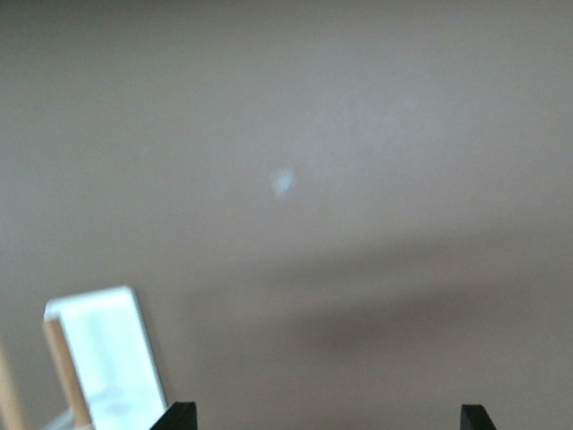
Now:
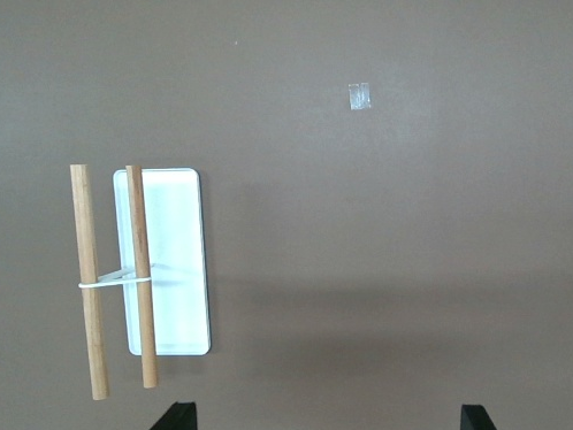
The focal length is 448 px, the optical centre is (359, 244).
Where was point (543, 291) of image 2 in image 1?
[513, 345]
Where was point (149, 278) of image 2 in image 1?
[90, 424]
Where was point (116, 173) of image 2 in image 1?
[48, 305]
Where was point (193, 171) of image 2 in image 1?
[127, 289]
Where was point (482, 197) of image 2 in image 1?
[431, 261]
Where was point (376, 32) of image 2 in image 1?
[287, 113]
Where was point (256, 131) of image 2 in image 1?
[183, 237]
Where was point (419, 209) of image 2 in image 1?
[368, 286]
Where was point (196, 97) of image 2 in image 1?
[114, 213]
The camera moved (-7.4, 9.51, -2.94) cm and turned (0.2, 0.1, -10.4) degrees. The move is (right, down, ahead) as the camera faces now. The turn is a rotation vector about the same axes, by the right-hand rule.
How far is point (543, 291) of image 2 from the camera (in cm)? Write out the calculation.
Same point in image 1: (513, 345)
Lens distortion: small
Without the rotation = (513, 345) rotated by (-0.2, -0.1, 10.4) degrees = (491, 373)
Parallax in y = 373 - 291 = 82 px
Pixels from centre = 373 - 244 = 129 px
Depth = (focal length * move down - pixels from centre * move ahead) / parallax = (448 * 9.51 - 129 * (-2.94)) / 82 = (4260.48 - (-379.26)) / 82 = 4639.74 / 82 = 56.6 cm
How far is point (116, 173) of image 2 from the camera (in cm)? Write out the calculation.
Same point in image 1: (48, 305)
Lens distortion: small
Without the rotation = (48, 305) rotated by (-0.2, -0.1, 10.4) degrees = (41, 249)
Parallax in y = 249 - 173 = 76 px
Pixels from centre = 249 - 244 = 5 px
Depth = (focal length * move down - pixels from centre * move ahead) / parallax = (448 * 9.51 - 5 * (-2.94)) / 76 = (4260.48 - (-14.7)) / 76 = 4275.18 / 76 = 56.3 cm
